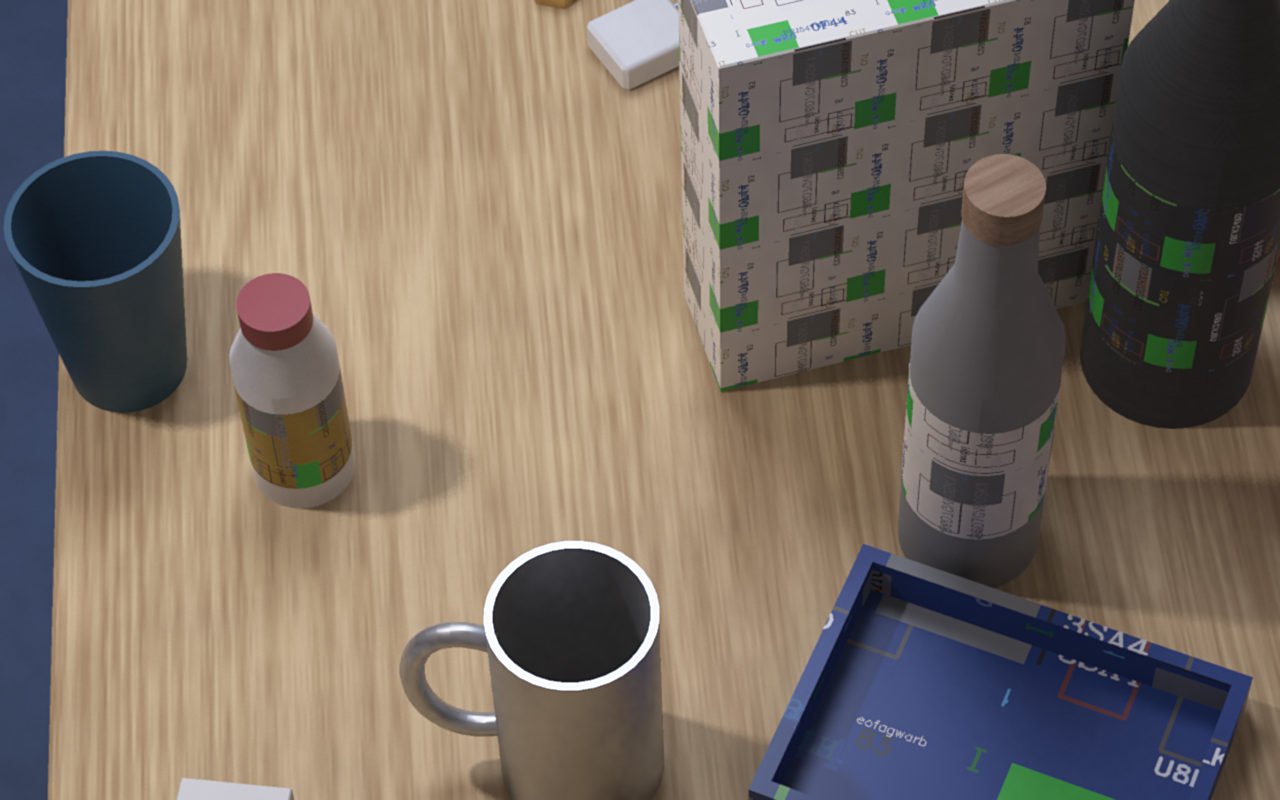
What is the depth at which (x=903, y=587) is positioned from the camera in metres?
1.35

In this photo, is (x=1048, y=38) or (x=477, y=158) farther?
(x=477, y=158)

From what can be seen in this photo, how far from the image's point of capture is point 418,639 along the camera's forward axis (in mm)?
1246

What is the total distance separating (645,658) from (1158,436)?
303mm

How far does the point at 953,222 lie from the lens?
4.504 feet

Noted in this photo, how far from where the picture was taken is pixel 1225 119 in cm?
124.9

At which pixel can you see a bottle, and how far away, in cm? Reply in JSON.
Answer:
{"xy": [290, 395], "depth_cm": 132.8}

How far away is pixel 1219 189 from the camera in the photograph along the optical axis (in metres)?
1.27

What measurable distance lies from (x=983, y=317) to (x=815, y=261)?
152 mm

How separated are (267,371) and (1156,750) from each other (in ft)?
1.29

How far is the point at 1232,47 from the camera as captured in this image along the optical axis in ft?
4.05

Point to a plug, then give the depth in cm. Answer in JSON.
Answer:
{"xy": [637, 40], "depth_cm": 152.5}

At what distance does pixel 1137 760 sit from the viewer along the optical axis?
1308 millimetres

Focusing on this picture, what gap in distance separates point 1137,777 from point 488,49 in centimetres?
48.5

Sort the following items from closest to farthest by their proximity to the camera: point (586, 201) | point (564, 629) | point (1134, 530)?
point (564, 629) → point (1134, 530) → point (586, 201)

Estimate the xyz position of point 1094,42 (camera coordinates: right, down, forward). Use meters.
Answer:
(0.183, -0.144, 1.303)

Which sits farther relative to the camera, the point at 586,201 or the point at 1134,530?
the point at 586,201

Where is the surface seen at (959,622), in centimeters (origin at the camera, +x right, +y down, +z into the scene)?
(13.3, 9.3, 134.8)

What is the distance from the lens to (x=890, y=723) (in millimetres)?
1321
